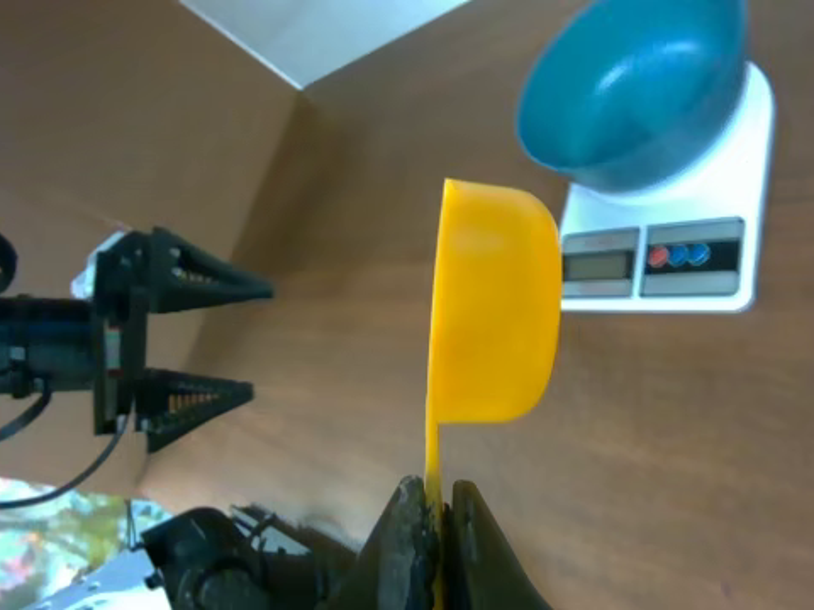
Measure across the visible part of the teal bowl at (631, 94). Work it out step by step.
Physical span: about 16.5 cm
Edges: (523, 96), (740, 96)
Span in the image = 740 - 523 = 217 px
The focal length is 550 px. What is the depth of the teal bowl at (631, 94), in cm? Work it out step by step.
Distance = focal length * physical span / span in the image = 550 * 16.5 / 217 = 41.8 cm
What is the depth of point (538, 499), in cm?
41.2
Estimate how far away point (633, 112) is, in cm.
44.8
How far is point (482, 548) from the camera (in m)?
0.068
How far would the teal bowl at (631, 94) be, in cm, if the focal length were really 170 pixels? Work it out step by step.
Distance = focal length * physical span / span in the image = 170 * 16.5 / 217 = 12.9 cm
